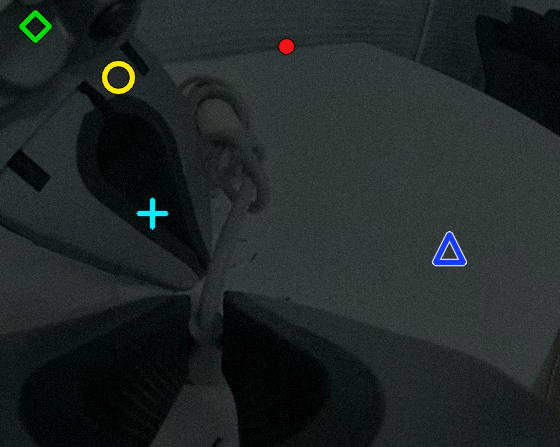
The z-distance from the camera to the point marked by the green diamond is 50 mm.
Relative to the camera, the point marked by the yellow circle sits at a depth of 91 mm.
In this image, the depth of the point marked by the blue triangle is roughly 229 mm.
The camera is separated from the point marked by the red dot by 601 mm.
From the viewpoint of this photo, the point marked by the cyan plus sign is 131 mm away.
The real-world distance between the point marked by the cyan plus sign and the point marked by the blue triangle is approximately 231 mm.
